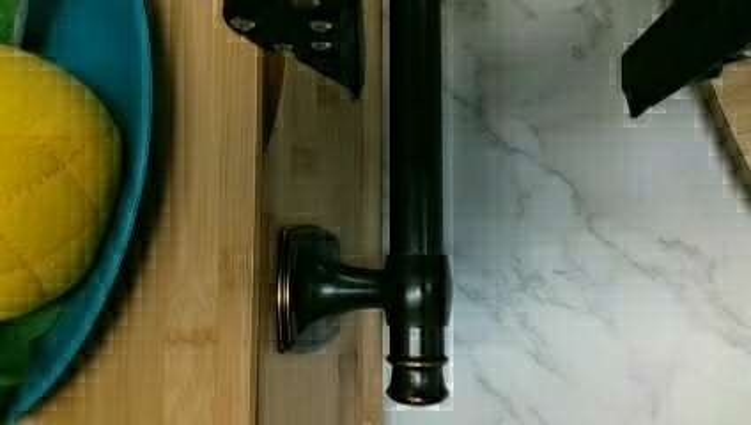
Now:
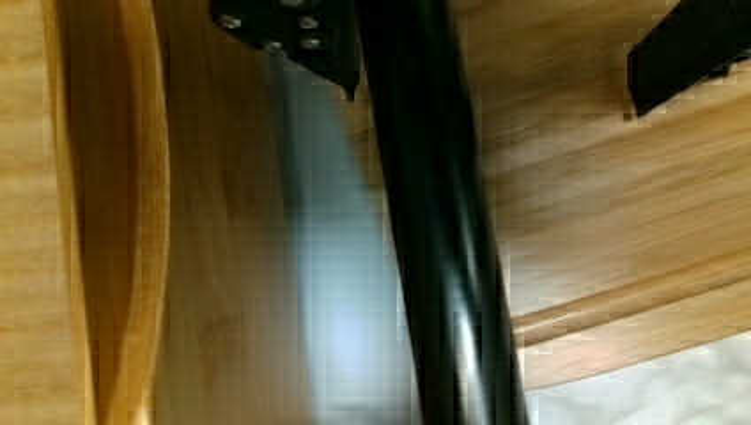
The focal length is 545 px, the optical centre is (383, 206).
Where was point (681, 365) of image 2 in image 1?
out of view
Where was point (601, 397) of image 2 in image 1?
out of view
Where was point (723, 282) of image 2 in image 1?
out of view
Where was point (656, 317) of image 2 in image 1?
out of view
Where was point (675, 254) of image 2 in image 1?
out of view
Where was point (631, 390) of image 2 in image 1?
out of view
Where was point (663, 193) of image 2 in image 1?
out of view
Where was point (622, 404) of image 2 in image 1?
out of view
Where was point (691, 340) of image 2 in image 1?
out of view
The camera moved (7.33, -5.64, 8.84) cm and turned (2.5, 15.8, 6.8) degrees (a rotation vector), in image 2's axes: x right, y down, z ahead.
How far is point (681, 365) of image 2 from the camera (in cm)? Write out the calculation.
In image 1: out of view, so can't triangulate
Estimated depth ≈ 18.6 cm
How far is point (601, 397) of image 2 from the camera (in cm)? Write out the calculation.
In image 1: out of view, so can't triangulate
Estimated depth ≈ 18.8 cm
